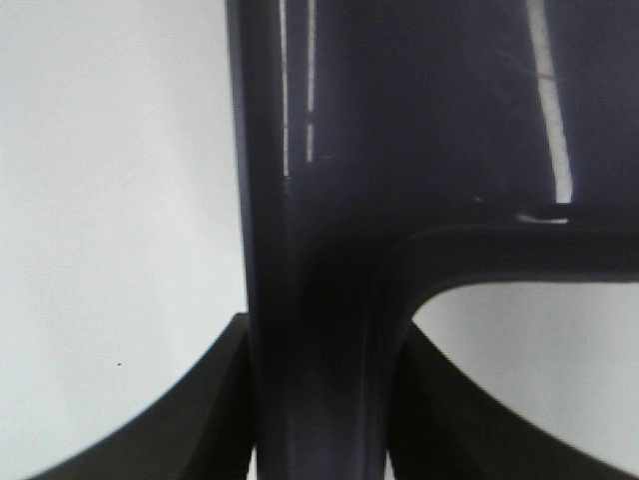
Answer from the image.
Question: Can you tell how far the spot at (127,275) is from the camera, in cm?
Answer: About 20.8 cm

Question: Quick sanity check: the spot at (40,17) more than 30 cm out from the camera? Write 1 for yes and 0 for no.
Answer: 0

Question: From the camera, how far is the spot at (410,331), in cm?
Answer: About 10.6 cm

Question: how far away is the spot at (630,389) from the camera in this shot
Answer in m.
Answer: About 0.191 m

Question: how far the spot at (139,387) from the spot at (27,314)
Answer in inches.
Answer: About 2.3 in

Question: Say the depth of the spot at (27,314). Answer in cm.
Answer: About 22.1 cm

